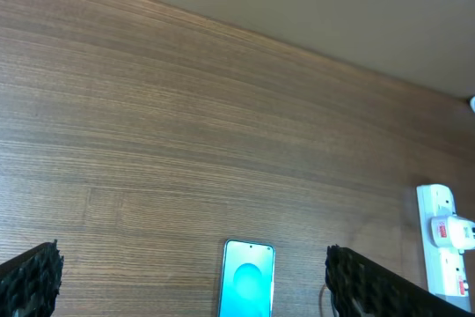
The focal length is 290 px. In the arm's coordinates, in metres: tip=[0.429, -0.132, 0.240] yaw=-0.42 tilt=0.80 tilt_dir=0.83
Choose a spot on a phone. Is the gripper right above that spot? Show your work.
Phone: pixel (249, 277)
Spot straight below the gripper: (129, 248)
Gap right in the picture: about 0.148 m
Gap up in the picture: about -0.036 m
Picture right, in the arm's axes = (cos(yaw), sin(yaw)) = (cos(-0.42), sin(-0.42)) = (0.913, -0.408)
Picture up, in the arm's axes = (-sin(yaw), cos(yaw)) = (0.408, 0.913)
Move = gap right * picture right + gap up * picture up = 0.148 * (0.913, -0.408) + (-0.036) * (0.408, 0.913) = (0.120, -0.093) m
New position = tip + move = (0.429, -0.132) + (0.120, -0.093) = (0.549, -0.225) m
Distance to move = sqrt(0.120^2 + (-0.093)^2) = 0.152 m
Lined up (within 0.02 m)? 0.152 >= 0.02, so no
